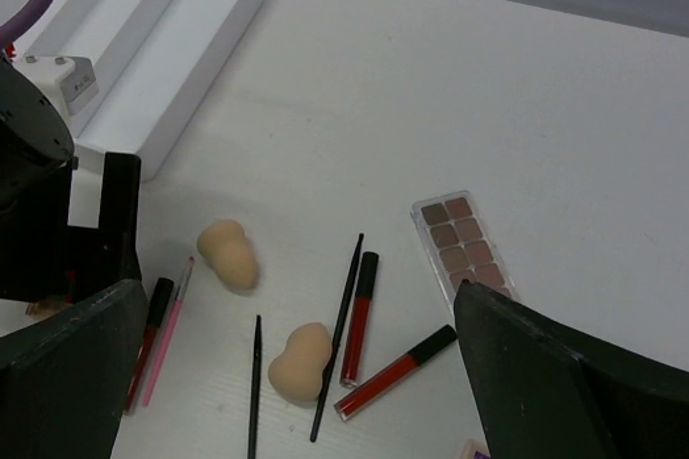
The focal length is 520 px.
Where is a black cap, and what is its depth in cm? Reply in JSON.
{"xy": [367, 279], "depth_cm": 39.5}
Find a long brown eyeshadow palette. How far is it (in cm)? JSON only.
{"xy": [460, 247], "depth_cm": 41.2}
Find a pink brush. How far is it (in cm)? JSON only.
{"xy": [191, 261], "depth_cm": 42.0}
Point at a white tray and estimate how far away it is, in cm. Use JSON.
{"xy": [157, 11], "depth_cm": 54.1}
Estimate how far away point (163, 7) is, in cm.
55.0
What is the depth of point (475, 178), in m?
0.442
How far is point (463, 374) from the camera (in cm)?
36.8
